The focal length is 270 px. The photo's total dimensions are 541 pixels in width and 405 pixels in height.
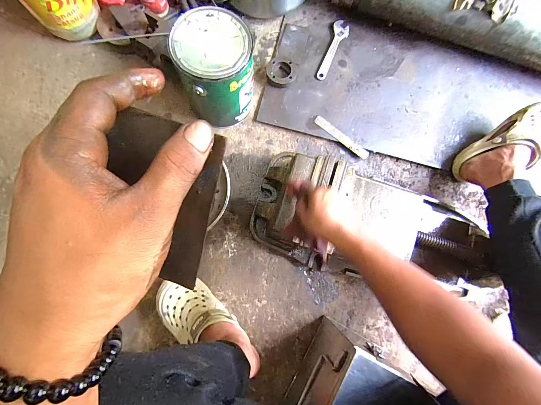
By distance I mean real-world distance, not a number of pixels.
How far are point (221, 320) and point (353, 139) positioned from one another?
561 millimetres

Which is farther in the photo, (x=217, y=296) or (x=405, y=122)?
(x=405, y=122)

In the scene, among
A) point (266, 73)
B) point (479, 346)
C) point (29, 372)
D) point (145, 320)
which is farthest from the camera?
point (266, 73)

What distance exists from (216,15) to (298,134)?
331mm

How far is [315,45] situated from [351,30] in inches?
4.99

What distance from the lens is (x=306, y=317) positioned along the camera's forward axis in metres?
0.65

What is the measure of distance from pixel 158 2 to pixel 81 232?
0.86 metres

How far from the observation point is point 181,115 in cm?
73.0

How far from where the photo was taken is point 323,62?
0.77 metres

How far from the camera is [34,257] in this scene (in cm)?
9.9

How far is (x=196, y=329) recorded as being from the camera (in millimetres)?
551

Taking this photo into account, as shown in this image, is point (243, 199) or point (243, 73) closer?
point (243, 73)

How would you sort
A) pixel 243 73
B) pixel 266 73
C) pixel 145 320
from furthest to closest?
1. pixel 266 73
2. pixel 145 320
3. pixel 243 73

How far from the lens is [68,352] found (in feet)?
0.34

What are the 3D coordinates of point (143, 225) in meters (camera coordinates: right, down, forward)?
(-0.053, 0.010, 0.112)

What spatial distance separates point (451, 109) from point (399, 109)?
16.4 cm

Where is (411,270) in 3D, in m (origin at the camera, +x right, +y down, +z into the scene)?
(0.173, 0.083, 0.328)

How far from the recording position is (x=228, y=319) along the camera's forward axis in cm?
57.7

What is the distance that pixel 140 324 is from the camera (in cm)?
63.3

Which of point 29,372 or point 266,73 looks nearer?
point 29,372

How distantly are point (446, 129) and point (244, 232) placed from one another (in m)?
0.65

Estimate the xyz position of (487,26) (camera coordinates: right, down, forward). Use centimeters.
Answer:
(58.5, -47.4, 71.8)

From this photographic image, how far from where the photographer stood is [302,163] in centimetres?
57.5
